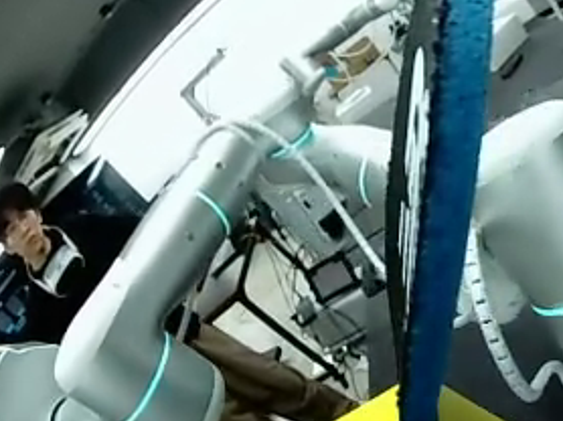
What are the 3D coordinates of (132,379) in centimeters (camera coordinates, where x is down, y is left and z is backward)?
(16.1, 16.1, -39.1)

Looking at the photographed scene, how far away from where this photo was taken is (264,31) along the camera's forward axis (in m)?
4.45

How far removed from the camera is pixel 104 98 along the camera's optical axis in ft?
16.54

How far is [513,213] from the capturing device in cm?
21.5

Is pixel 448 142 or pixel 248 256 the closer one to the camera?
pixel 448 142

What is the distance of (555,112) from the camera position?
20.7cm

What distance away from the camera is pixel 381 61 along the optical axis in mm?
4219

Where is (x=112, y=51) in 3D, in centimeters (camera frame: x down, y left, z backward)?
(-189.5, 222.2, -474.9)

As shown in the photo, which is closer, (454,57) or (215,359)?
(454,57)

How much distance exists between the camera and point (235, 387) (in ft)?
5.18

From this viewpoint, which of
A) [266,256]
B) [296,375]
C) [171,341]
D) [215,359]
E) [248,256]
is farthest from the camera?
[266,256]

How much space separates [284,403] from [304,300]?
688 mm

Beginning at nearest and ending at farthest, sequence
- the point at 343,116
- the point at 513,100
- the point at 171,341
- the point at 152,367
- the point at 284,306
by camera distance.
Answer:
the point at 152,367, the point at 171,341, the point at 513,100, the point at 284,306, the point at 343,116

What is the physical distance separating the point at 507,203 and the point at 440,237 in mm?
190

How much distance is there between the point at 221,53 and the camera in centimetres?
197.2

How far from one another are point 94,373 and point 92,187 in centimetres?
243.8

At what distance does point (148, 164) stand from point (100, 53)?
5.214 feet

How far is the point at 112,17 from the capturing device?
4.54 meters

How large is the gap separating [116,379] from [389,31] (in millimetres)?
4214

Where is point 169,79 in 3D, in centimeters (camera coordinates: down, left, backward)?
(-153.5, 144.0, -489.7)

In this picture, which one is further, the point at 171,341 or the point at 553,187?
the point at 171,341

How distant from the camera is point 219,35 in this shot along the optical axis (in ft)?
14.95

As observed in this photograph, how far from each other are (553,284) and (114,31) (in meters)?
5.45
